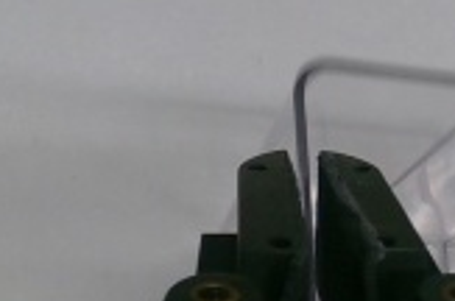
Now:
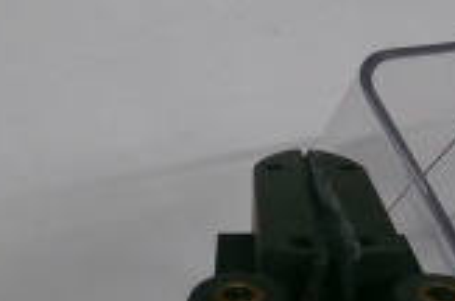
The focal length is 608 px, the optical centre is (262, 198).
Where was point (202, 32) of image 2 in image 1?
out of view
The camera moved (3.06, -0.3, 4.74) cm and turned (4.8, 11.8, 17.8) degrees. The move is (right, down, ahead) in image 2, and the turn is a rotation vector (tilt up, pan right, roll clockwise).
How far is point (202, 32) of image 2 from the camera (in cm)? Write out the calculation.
Match in image 1: out of view, so can't triangulate
Estimated depth: about 22.7 cm
